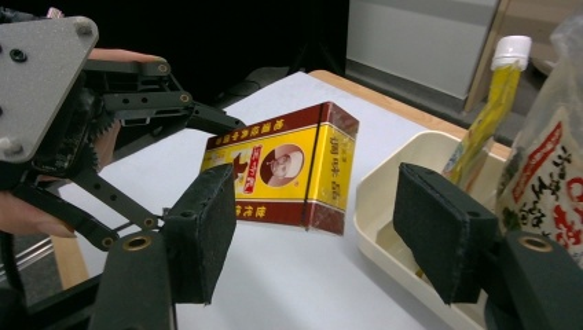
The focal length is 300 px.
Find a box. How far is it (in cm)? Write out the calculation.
Position in the image: (290, 151)
Opposite edges: (269, 222), (284, 115)
Span in the image = √((284 − 269)² + (222 − 115)²) = 108 px
Real span ≈ 5.6 cm
Depth = focal length × real span ÷ span in the image = 300 × 5.6 ÷ 108 = 15.6 cm
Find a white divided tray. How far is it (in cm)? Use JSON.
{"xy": [428, 149], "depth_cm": 34.1}
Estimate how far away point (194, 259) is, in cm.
6.8
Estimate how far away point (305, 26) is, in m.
1.521
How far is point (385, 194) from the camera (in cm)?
33.8
